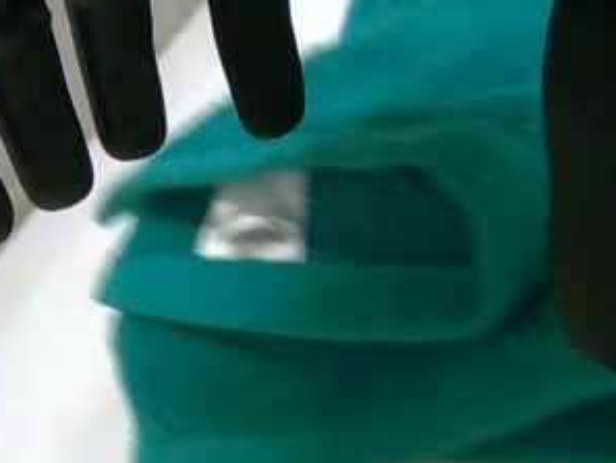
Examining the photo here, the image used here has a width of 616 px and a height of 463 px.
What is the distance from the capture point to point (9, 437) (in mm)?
369

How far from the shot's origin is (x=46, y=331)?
0.437 m

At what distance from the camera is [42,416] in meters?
0.359

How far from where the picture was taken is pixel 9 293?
553 millimetres

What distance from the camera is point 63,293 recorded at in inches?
18.27

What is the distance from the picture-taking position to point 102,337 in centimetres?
37.8

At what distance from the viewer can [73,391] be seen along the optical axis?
0.357 m
